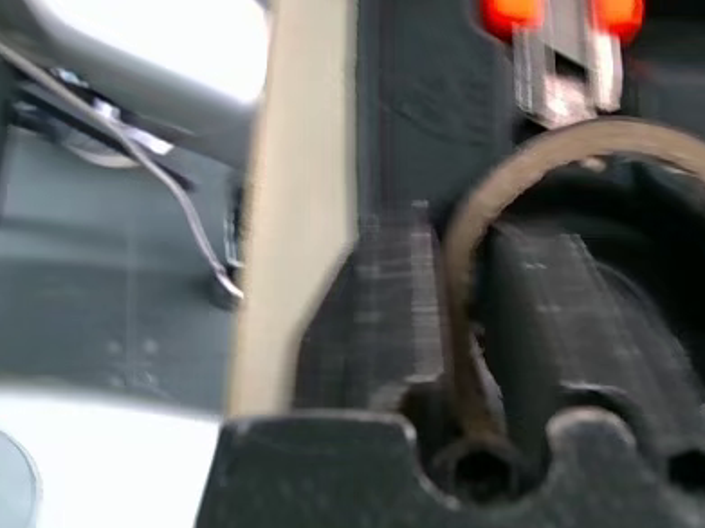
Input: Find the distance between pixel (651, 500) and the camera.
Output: Maybe 5.3 centimeters.
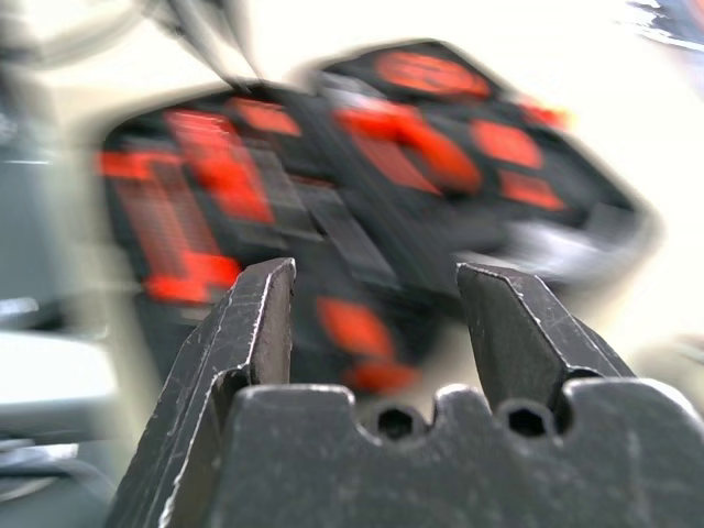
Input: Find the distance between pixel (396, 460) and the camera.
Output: Maybe 5.1 centimeters.
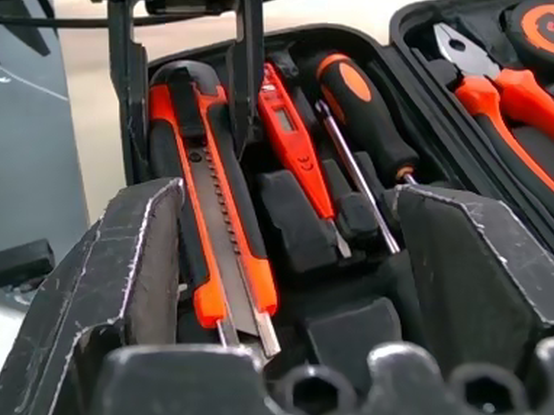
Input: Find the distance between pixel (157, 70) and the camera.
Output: Maybe 29.0 centimeters.
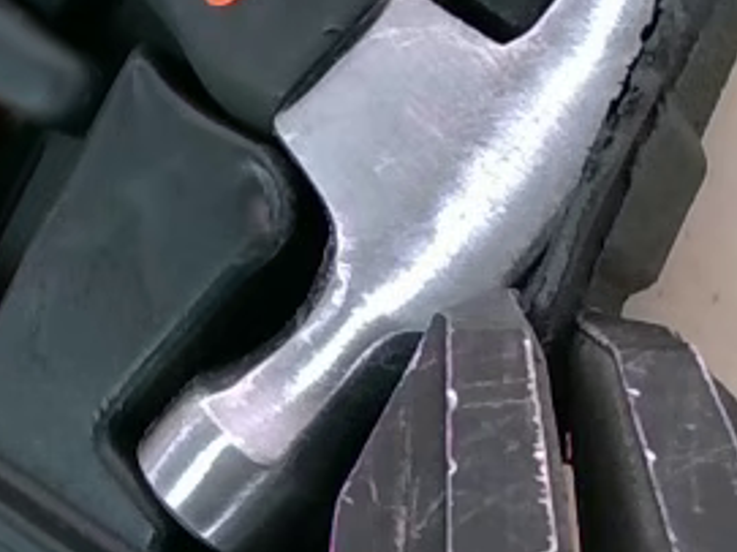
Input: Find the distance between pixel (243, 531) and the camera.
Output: Maybe 9.7 centimeters.
